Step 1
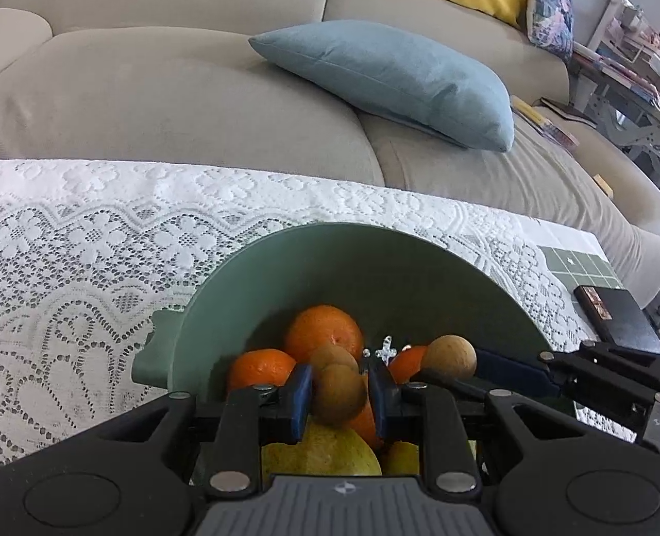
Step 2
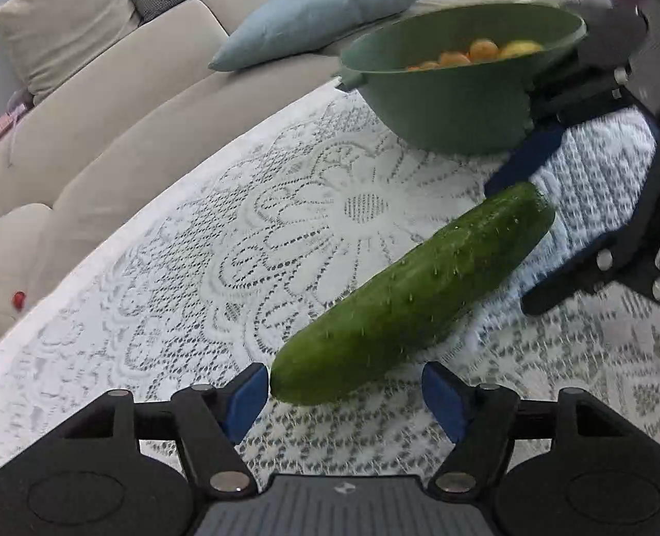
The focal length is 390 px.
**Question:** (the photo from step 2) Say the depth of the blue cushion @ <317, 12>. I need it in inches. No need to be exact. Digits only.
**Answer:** 24

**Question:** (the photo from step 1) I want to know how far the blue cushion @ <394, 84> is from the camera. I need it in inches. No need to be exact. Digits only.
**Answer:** 21

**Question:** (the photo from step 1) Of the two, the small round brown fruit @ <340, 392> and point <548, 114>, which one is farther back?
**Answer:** point <548, 114>

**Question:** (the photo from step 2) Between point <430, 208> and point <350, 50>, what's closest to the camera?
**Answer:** point <430, 208>

